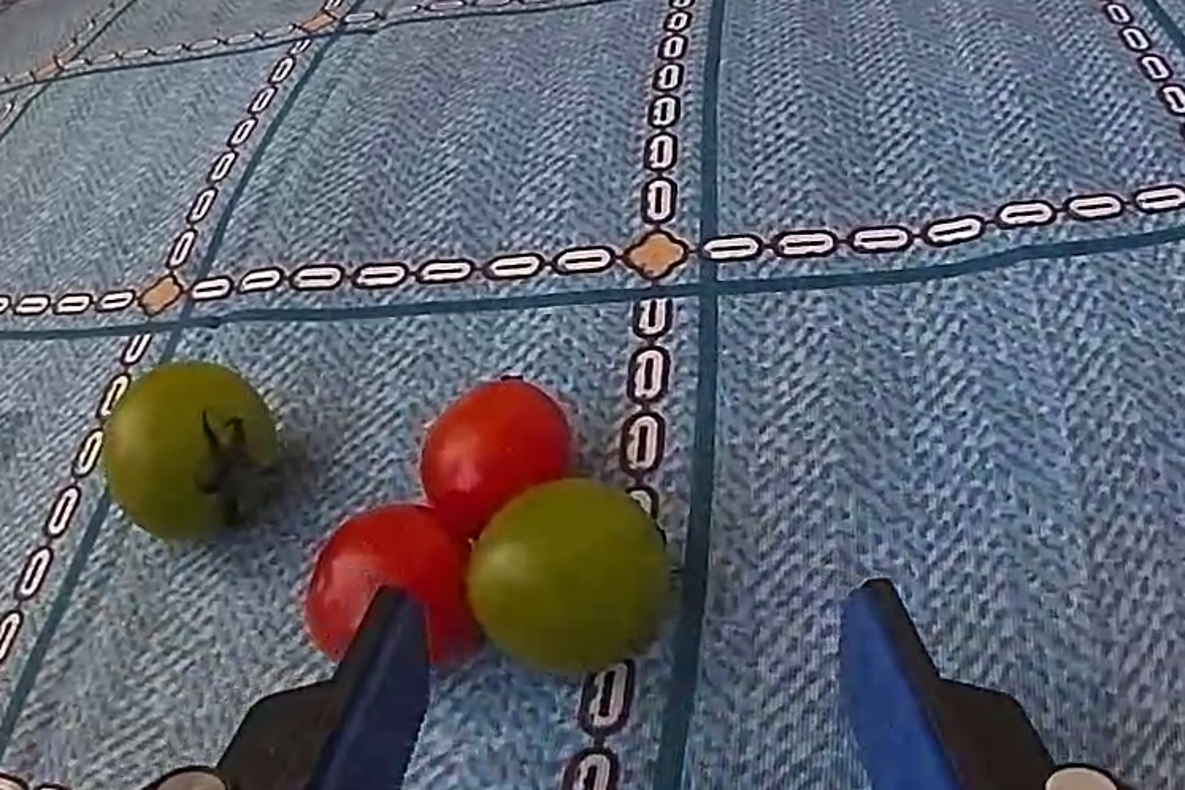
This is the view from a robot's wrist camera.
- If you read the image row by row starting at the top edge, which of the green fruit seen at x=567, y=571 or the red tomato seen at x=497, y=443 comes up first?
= the red tomato
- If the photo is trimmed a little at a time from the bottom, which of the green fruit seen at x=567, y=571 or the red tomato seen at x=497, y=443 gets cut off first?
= the green fruit
